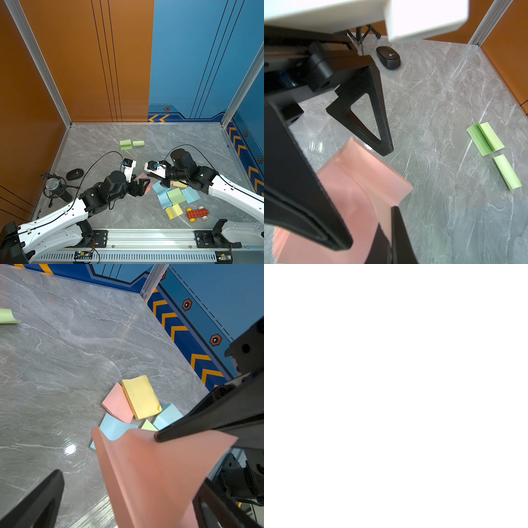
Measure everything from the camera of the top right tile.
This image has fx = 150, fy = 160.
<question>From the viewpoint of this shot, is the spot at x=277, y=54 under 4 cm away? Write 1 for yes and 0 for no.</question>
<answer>0</answer>
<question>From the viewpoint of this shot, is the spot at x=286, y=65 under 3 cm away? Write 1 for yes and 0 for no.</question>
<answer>0</answer>
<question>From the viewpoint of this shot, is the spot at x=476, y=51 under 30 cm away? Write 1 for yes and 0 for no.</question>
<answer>0</answer>
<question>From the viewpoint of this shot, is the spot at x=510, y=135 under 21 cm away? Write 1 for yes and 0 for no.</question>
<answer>0</answer>
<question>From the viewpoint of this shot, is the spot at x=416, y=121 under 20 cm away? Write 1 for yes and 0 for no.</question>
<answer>0</answer>
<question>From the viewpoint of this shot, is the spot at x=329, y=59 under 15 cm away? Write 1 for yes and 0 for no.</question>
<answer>1</answer>
